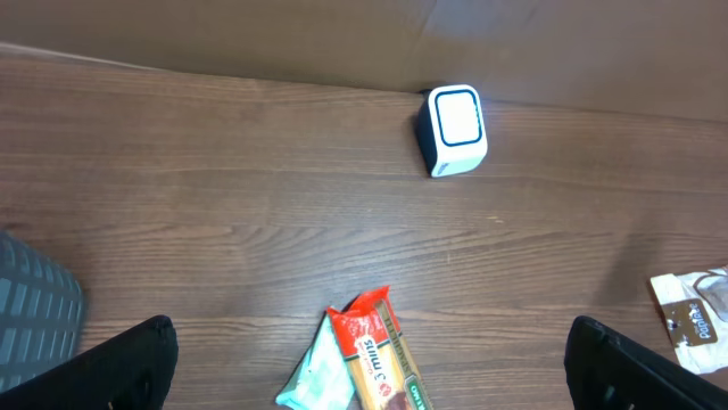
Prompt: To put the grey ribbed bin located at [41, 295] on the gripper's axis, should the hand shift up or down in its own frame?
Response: down

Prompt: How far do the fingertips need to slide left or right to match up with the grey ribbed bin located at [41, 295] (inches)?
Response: 12.0 inches to the left

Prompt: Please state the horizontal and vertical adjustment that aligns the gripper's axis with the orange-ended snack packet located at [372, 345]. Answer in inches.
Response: 0.3 inches to the right, 11.7 inches down

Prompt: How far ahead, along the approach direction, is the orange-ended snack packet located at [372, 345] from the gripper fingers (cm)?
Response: approx. 27.7 centimeters

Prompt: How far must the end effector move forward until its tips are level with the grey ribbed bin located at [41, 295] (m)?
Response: approx. 0.200 meters

